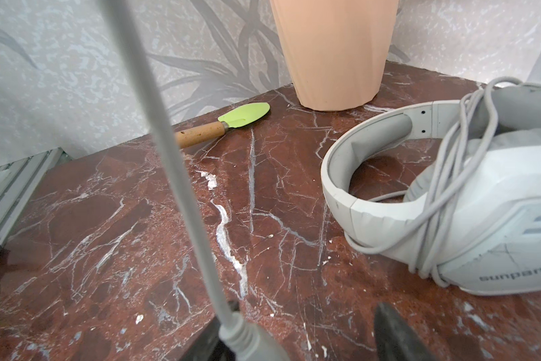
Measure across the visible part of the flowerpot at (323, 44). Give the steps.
Physical size ~ 16.5 cm
Edge pixels: (281, 44), (389, 44)
Apparent size = 389 - 281 = 108 px
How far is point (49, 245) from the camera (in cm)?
25.4
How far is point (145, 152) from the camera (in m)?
0.381
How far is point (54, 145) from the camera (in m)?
0.436
